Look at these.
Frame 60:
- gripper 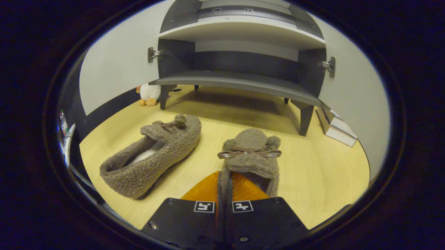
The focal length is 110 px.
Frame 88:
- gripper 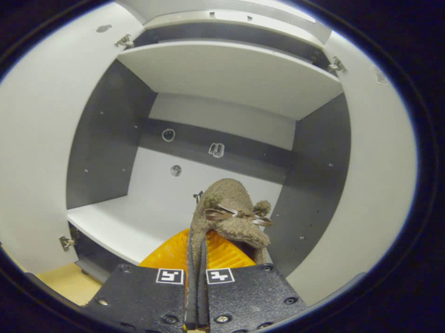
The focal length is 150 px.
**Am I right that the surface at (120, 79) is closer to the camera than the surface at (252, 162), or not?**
yes

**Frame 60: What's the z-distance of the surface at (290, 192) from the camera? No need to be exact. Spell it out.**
thirteen centimetres

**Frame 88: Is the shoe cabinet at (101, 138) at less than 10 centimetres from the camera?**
no

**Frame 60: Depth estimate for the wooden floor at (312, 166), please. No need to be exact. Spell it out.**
sixteen centimetres

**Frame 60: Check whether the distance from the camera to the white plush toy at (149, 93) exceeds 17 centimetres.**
yes

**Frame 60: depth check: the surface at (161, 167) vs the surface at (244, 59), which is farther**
the surface at (244, 59)

